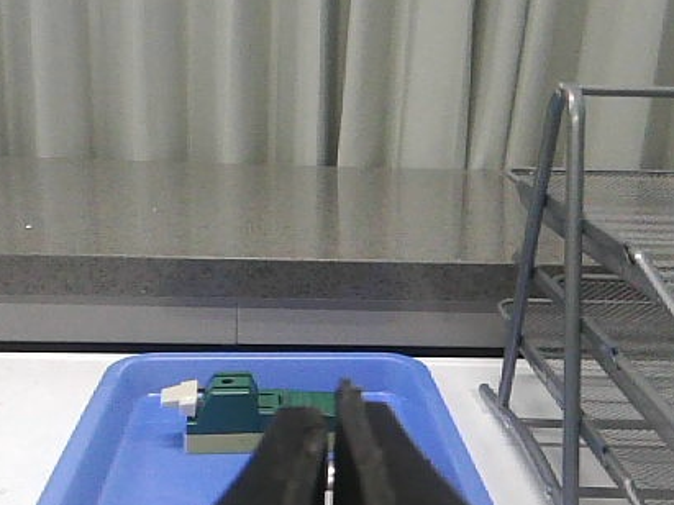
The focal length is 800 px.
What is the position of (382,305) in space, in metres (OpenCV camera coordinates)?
(0.043, 0.050, 0.759)

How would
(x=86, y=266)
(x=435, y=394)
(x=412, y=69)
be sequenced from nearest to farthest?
(x=435, y=394) → (x=86, y=266) → (x=412, y=69)

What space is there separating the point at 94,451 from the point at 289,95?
849mm

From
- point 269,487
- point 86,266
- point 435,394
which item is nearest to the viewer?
point 269,487

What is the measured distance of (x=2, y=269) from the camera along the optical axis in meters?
0.72

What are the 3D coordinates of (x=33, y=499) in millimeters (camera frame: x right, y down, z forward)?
(-194, 158, 512)

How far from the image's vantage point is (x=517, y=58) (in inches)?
50.19

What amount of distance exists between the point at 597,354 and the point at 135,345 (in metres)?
0.45

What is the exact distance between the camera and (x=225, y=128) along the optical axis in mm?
1272

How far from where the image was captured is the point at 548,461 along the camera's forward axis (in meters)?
0.56

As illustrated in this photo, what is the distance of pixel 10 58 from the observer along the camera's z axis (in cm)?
126.4

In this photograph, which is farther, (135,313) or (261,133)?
(261,133)

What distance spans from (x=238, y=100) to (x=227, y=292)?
58.6cm

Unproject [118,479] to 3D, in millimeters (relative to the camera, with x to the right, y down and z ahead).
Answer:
(-145, 151, 531)

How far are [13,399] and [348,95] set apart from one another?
30.49 inches

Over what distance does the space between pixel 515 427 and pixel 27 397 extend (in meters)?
0.39

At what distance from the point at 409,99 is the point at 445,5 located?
5.80 inches

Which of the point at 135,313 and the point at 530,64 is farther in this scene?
the point at 530,64

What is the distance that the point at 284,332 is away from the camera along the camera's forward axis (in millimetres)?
765

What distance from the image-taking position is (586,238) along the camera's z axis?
1.567ft

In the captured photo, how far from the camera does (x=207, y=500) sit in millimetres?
513

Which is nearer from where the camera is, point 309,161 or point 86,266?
point 86,266

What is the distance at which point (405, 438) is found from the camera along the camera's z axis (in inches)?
4.16
